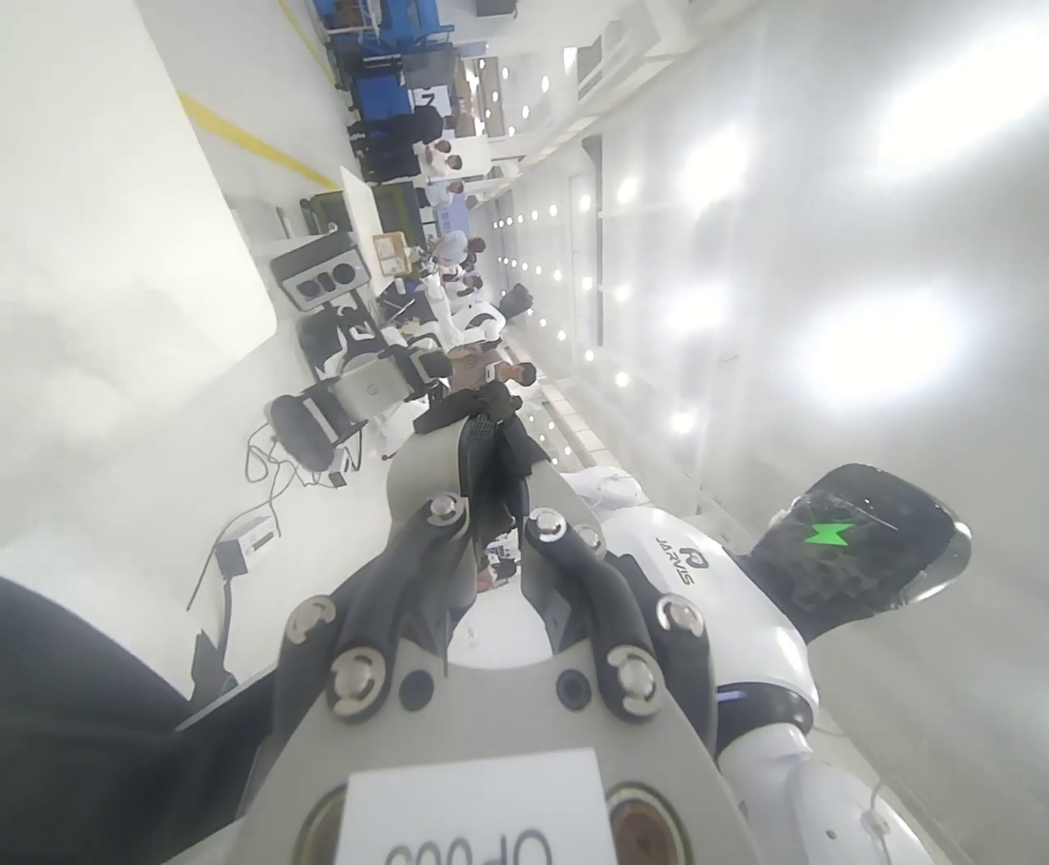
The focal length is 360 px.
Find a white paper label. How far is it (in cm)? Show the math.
Position in the image: (485, 807)
Endpoints: (342, 806), (606, 806)
Size in pixels = 606 - 342 = 264 px
True size: about 3.3 cm
Depth = focal length * true size / size in pixels = 360 * 3.3 / 264 = 4.5 cm
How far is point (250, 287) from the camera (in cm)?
60.5
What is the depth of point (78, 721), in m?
0.53
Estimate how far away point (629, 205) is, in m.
5.50
